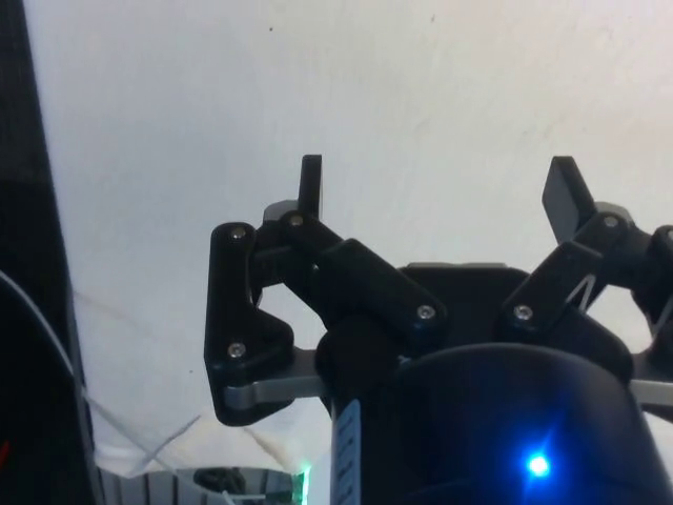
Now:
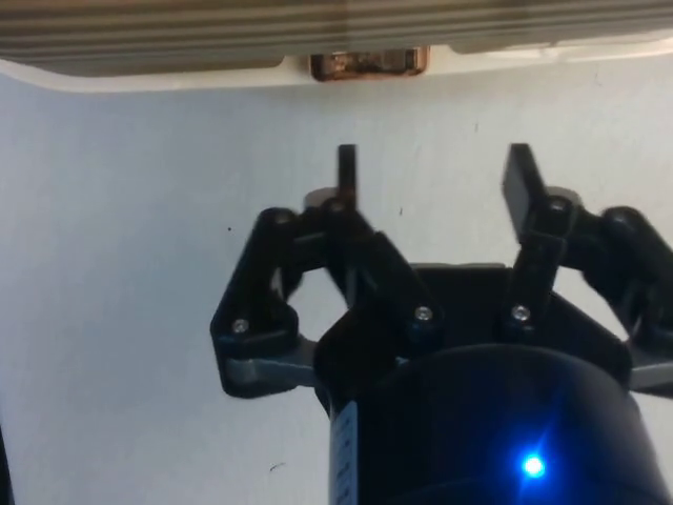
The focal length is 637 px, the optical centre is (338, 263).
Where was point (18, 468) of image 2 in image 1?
[75, 251]
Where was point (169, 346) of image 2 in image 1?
[211, 144]
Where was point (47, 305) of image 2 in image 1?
[101, 99]
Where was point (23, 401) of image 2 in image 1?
[79, 190]
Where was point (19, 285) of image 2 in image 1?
[74, 78]
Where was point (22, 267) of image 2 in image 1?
[77, 61]
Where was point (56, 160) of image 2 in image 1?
out of view
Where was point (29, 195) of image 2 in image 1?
out of view
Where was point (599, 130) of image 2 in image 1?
out of view
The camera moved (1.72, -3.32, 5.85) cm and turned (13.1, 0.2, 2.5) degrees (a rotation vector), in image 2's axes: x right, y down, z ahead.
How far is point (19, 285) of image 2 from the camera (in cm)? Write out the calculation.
Same point in image 1: (74, 78)
Lens distortion: small
Without the rotation = (74, 78) rotated by (-13.1, -0.2, -2.5) degrees = (77, 240)
Shift in x = 77 - 19 = 58 px
Pixels from centre = 77 - 338 = -261 px
Depth = (focal length * move right - pixels from centre * move ahead) / shift = (637 * 1.72 - (-261) * 5.85) / 58 = (1095.64 - (-1526.85)) / 58 = 2622.49 / 58 = 45.2 cm
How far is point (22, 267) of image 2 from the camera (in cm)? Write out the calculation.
Same point in image 1: (77, 61)
Lens distortion: small
Without the rotation = (77, 61) rotated by (-13.1, -0.2, -2.5) degrees = (80, 224)
Shift in x = 80 - 22 = 58 px
Pixels from centre = 80 - 338 = -258 px
Depth = (focal length * move right - pixels from centre * move ahead) / shift = (637 * 1.72 - (-258) * 5.85) / 58 = (1095.64 - (-1509.3)) / 58 = 2604.94 / 58 = 44.9 cm
